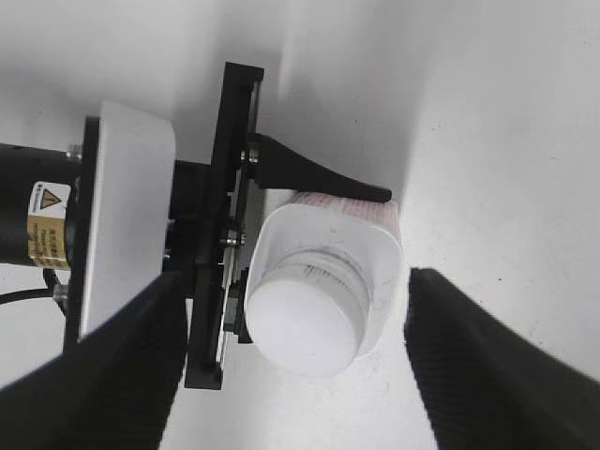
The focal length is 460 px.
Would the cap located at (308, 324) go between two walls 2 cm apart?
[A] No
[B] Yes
A
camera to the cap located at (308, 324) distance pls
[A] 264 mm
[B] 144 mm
B
